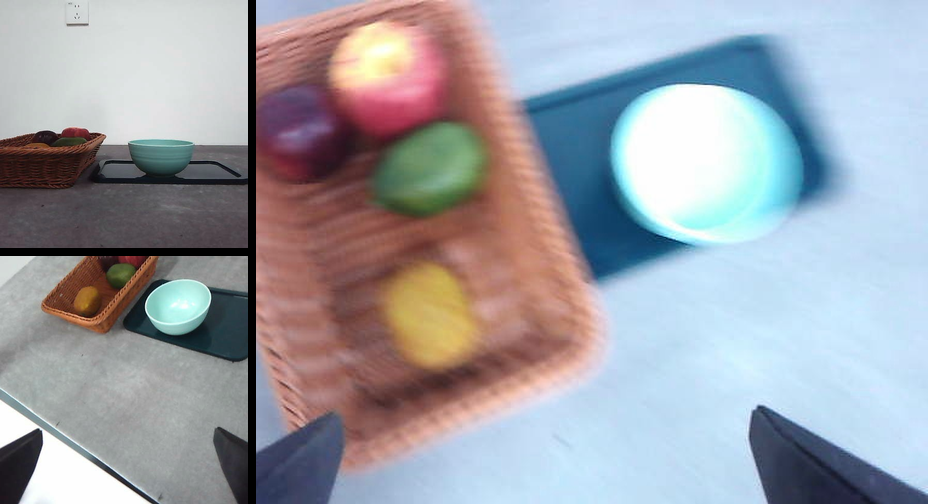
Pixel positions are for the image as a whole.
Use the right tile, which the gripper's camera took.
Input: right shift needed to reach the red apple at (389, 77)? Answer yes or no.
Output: No
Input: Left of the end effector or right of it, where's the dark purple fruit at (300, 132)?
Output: left
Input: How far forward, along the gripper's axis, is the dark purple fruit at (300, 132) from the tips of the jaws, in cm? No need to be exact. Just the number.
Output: 26
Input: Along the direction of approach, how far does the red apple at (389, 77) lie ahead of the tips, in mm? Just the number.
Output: 278
